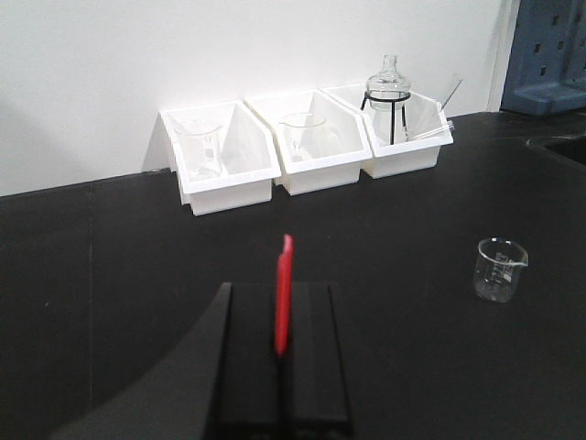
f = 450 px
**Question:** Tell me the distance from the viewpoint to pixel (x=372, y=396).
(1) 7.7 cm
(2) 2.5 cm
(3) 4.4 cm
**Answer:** (1) 7.7 cm

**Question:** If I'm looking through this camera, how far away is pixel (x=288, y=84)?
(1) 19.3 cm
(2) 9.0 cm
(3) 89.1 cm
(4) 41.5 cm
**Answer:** (3) 89.1 cm

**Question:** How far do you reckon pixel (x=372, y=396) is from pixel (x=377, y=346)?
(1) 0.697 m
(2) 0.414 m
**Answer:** (2) 0.414 m

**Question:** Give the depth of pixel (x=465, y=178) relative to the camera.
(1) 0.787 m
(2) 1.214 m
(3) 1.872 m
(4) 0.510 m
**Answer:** (1) 0.787 m

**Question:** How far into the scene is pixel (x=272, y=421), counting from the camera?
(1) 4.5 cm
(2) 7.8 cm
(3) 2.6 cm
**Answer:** (2) 7.8 cm

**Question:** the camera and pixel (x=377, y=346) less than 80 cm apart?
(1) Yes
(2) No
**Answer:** (1) Yes

